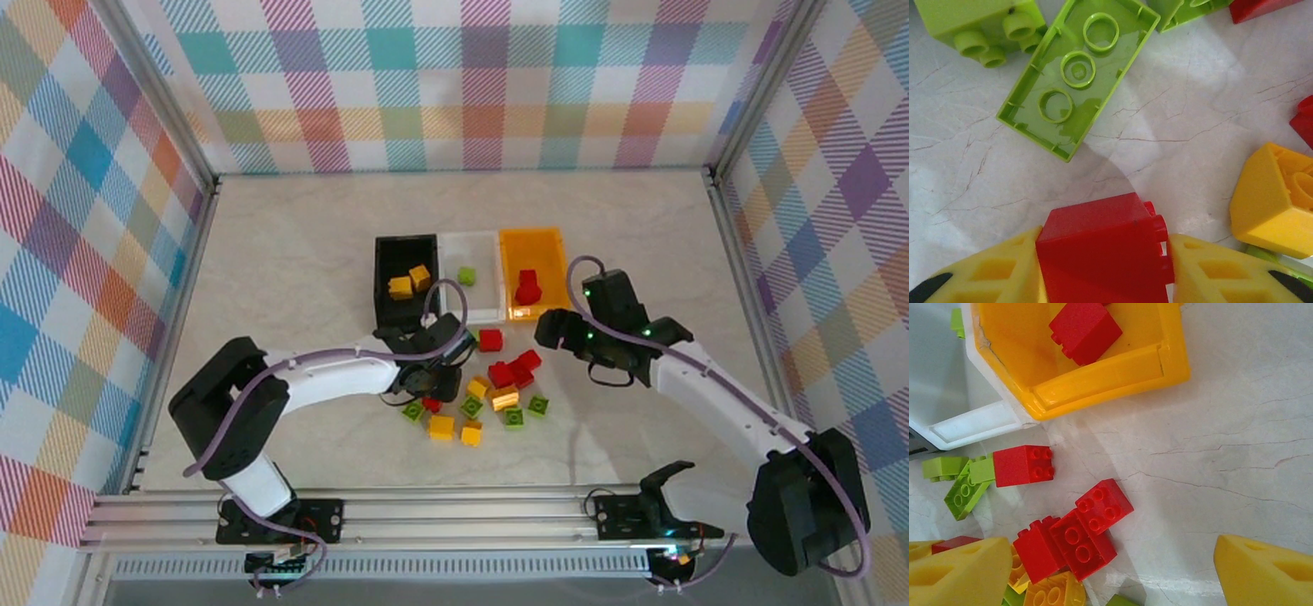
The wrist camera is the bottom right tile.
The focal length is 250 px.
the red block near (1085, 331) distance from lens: 175 millimeters.
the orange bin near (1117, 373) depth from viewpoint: 158 millimeters.
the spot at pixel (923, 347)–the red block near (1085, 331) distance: 174 millimeters.
